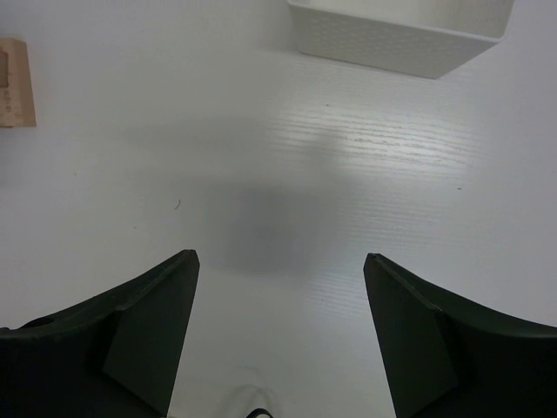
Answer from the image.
what is distance of the spot at 209,297 to the camera
Answer in cm. Roughly is fine. 34 cm
Which one's further back, the spot at 434,97 or the spot at 276,329? the spot at 276,329
Are the camera and the spot at 108,166 separated by more than 20 cm? yes
depth from camera for the spot at 436,96
Answer in cm. Roughly is fine. 28 cm
